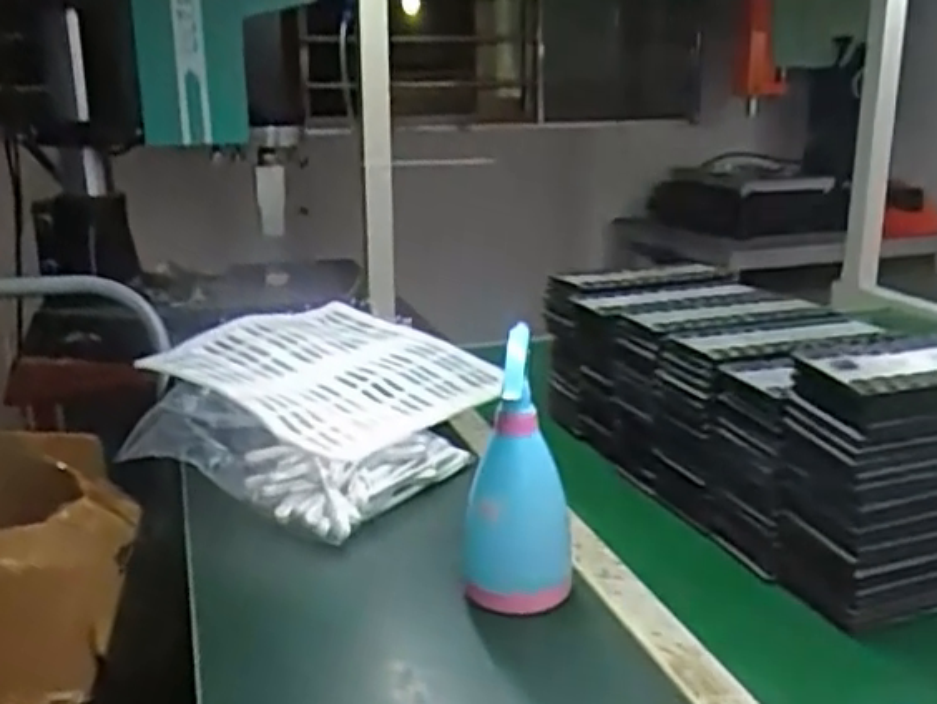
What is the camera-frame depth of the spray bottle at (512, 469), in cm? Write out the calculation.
Edge pixels: (519, 321), (517, 615)
Real size across the line of sight: about 22.2 cm
Size in pixels = sqrt((519 - 517)^2 + (615 - 321)^2) = 294 px
Focal length: about 930 px
Depth = focal length * real size / size in pixels = 930 * 22.2 / 294 = 70.2 cm
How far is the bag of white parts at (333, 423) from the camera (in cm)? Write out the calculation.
Edge pixels: (156, 353), (458, 472)
Real size across the line of sight: about 34.8 cm
Size in pixels = sqrt((458 - 156)^2 + (472 - 353)^2) = 325 px
Depth = focal length * real size / size in pixels = 930 * 34.8 / 325 = 99.6 cm
